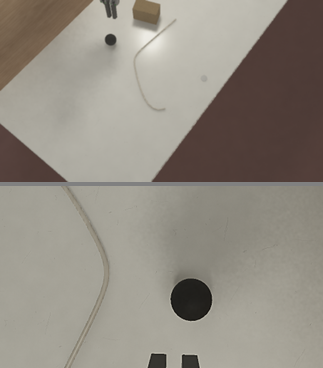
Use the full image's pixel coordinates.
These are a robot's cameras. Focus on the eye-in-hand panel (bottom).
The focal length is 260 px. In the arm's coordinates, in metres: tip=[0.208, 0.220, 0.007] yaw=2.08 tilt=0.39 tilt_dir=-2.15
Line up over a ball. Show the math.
Ball: pixel (191, 299)
Going straight down, the gripper lands at: (192, 338)
Error right in the image ≈ 0.002 m
Error up in the image ≈ 0.039 m
Image right, in the arm's axes = (cos(yaw), sin(yaw)) = (cos(2.08), sin(2.08)) = (-0.487, 0.873)
Image up, in the arm's axes = (-sin(yaw), cos(yaw)) = (-0.873, -0.487)
Move = error right × image right + error up × image up = 0.002 × (-0.487, 0.873) + 0.039 × (-0.873, -0.487) = (-0.035, -0.017) m
New position = tip + move = (0.208, 0.220) + (-0.035, -0.017) = (0.173, 0.203) m
Length of the move = √((-0.035)² + (-0.017)²) = 0.039 m
Already lined up (within 0.02 m)? 0.039 ≥ 0.02, so no
